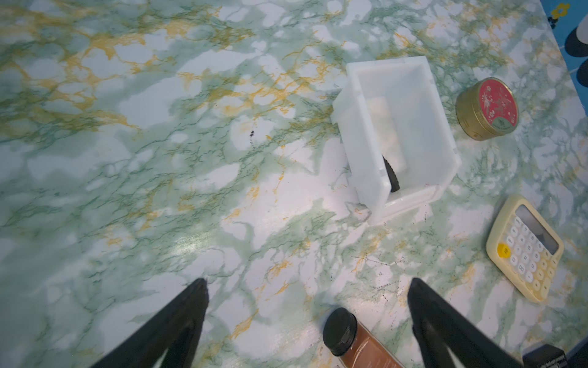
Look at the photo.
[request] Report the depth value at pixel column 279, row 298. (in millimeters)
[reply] 248
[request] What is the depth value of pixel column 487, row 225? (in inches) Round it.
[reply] 14
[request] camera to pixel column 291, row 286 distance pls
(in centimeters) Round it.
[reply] 25
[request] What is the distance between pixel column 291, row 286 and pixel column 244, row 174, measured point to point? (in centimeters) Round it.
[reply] 14
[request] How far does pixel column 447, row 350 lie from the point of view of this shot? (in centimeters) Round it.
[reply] 8
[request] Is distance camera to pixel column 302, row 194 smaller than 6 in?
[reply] no
